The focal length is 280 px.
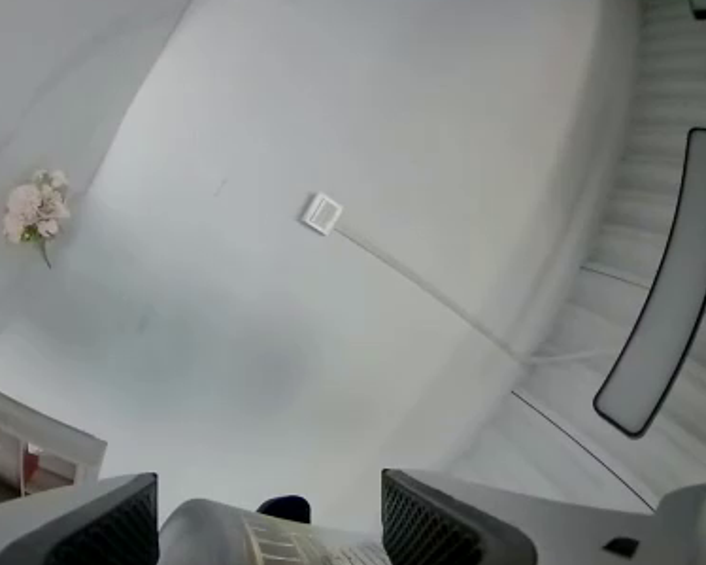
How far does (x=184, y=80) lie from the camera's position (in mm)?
569

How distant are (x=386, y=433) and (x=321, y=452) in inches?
13.49

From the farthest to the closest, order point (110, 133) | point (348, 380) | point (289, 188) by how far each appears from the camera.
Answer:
point (348, 380) > point (289, 188) > point (110, 133)

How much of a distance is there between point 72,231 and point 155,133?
32.7 cm

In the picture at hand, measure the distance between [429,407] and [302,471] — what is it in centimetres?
73.8

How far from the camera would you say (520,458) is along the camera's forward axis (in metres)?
1.296

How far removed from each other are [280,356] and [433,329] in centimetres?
69.5

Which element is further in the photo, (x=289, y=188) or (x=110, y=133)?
(x=289, y=188)

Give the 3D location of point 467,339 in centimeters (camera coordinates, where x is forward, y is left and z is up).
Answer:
(136.1, -55.8, -25.9)

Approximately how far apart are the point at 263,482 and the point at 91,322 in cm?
114.5

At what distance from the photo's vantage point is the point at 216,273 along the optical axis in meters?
0.908

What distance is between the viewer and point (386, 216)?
3.748 ft

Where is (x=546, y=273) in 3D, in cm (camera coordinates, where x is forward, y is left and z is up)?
(146.3, -103.6, 7.9)

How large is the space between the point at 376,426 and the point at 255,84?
57.42 inches

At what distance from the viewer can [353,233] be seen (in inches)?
43.93

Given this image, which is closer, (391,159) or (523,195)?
(391,159)

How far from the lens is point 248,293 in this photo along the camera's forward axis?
0.974 metres

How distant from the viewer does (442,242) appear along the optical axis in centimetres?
124.7

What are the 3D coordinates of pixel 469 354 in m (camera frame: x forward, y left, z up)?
(1.383, -0.585, -0.338)

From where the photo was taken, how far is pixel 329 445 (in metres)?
1.261

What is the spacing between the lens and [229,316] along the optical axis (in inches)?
37.67

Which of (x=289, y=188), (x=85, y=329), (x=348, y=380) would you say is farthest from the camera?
(x=348, y=380)
